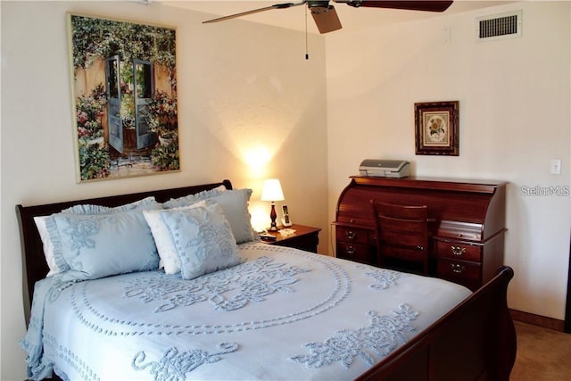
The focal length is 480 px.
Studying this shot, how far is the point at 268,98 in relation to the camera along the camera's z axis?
13.7 ft

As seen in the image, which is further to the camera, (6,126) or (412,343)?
(6,126)

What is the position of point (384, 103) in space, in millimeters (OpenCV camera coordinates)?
(890, -781, 4332)

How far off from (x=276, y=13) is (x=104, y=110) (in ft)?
4.96

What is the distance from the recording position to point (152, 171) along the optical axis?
10.9 ft

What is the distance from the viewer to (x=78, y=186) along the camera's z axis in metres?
2.97

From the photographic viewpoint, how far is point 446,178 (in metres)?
4.02

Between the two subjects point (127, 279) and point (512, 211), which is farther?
point (512, 211)

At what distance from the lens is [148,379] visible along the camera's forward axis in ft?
5.57

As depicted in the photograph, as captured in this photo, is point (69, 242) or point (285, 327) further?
point (69, 242)

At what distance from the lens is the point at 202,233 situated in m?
2.72

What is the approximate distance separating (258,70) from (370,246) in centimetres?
175

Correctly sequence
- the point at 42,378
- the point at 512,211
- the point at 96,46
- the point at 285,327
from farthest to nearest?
the point at 512,211 → the point at 96,46 → the point at 42,378 → the point at 285,327

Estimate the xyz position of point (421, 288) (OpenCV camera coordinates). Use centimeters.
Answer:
(67, 49, 237)

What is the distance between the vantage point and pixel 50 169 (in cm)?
284

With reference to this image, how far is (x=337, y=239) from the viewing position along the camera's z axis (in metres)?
4.15

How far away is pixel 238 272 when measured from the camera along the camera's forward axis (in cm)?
271

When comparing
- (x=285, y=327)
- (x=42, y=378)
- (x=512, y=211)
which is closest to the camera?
(x=285, y=327)

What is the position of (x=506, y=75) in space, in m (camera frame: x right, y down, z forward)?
(1.68, -0.87, 3.65)

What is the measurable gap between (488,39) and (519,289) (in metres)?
1.94

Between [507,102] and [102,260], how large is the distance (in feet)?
10.1

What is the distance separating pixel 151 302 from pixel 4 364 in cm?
114

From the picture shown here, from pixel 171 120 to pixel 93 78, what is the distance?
0.62 metres
